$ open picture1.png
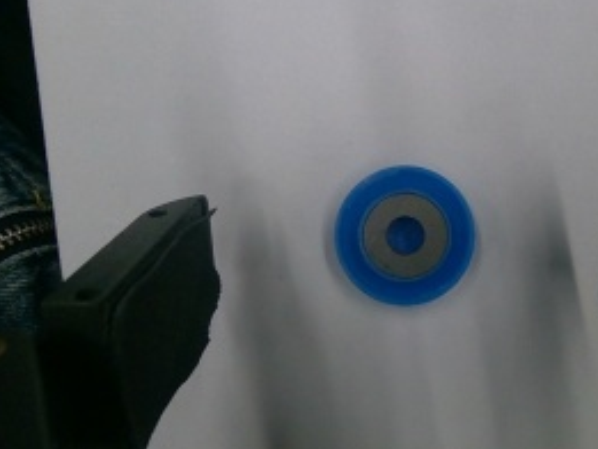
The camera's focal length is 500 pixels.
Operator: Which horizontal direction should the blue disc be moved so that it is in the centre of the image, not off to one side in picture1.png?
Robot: Left.
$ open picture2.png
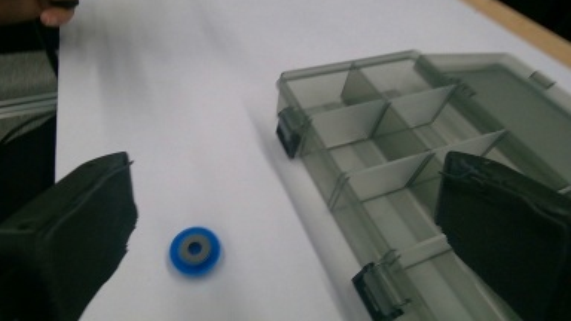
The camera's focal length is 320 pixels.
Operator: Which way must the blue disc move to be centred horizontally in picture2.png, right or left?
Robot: Right.
